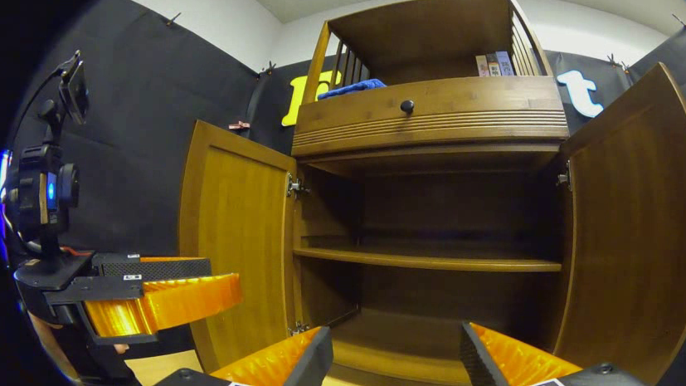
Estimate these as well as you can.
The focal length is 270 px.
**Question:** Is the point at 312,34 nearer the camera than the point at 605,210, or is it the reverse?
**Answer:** The point at 605,210

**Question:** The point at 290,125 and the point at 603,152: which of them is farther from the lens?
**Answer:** The point at 290,125

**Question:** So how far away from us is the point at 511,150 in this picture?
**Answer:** ~377mm

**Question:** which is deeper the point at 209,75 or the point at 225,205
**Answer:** The point at 209,75

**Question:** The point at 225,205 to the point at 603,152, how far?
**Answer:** ~553mm

